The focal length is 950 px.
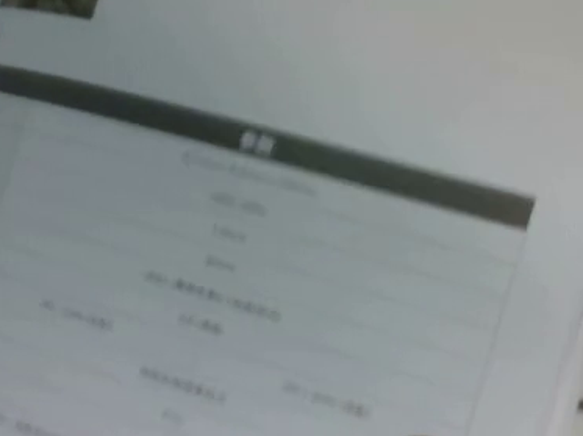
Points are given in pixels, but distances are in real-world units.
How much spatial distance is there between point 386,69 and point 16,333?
126 millimetres

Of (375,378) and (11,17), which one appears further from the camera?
(11,17)

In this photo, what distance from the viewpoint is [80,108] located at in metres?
0.268

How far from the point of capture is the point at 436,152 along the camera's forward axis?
23.6 centimetres

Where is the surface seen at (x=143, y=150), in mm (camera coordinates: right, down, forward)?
(-40, -18, 257)

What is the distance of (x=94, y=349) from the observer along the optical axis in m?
0.253

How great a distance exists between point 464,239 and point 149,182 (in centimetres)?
8.5

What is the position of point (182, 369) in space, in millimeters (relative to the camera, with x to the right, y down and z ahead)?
(-28, 39, 244)

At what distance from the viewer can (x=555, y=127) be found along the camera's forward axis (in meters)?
0.231

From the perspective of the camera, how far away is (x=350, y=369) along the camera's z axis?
233 mm

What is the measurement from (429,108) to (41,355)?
12.4 centimetres

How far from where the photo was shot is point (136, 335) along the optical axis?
24.9 cm

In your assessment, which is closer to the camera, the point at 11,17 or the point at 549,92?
the point at 549,92

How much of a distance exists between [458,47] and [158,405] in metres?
0.119

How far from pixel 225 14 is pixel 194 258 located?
0.216ft

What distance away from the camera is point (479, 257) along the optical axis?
0.230 m

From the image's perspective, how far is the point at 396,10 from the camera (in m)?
0.244

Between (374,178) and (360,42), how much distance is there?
3.6cm

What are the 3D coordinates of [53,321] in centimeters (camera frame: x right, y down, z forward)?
(-6.6, 2.9, 26.0)

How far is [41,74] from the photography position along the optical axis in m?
0.277
